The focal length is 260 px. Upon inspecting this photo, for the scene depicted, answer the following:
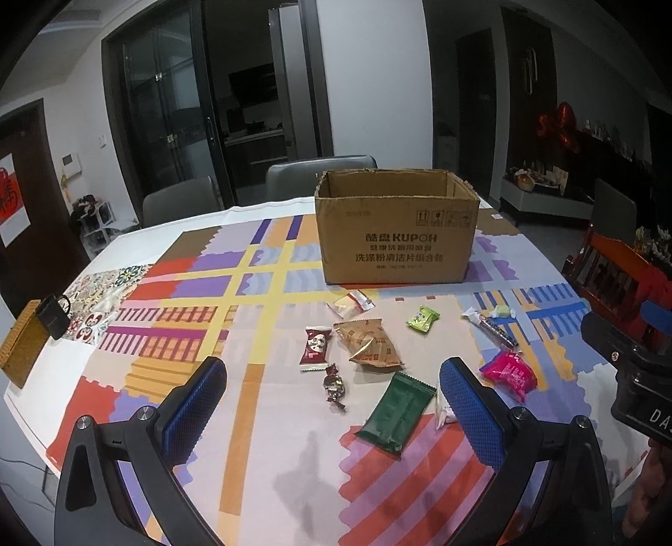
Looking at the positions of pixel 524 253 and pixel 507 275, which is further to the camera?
pixel 524 253

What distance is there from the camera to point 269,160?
10.294 feet

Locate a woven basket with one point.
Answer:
(19,342)

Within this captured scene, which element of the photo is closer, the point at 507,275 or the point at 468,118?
the point at 507,275

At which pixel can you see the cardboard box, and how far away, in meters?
[397, 233], 0.349 meters

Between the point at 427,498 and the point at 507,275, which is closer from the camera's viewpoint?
the point at 427,498

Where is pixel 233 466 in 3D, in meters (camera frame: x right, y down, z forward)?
(-0.106, 0.192, 0.210)

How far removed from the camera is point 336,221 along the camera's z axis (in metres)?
0.347

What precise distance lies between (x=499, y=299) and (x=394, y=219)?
0.221m

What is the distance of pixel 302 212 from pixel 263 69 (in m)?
3.253

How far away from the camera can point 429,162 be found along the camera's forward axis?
1.366 metres

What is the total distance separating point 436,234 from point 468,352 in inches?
6.63

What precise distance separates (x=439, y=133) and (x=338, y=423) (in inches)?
154.19

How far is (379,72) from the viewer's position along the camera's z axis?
1.031m

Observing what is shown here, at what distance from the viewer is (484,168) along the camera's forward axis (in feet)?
8.003

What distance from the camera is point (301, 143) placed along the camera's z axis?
1.486 metres

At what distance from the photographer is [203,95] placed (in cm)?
114.1

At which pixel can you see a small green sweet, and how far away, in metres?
(422, 319), 0.333 metres

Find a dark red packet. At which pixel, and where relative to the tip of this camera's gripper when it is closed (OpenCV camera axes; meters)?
(315, 345), offset (-0.021, 0.038, 0.183)

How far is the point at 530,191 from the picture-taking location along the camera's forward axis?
1710 millimetres

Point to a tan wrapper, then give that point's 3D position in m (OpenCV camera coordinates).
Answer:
(370, 342), at (0.041, 0.063, 0.280)

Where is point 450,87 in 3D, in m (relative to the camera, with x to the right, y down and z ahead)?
(1.605, -2.718, 2.494)

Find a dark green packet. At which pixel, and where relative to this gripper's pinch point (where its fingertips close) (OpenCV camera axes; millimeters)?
(397, 414), offset (68, 99, 110)
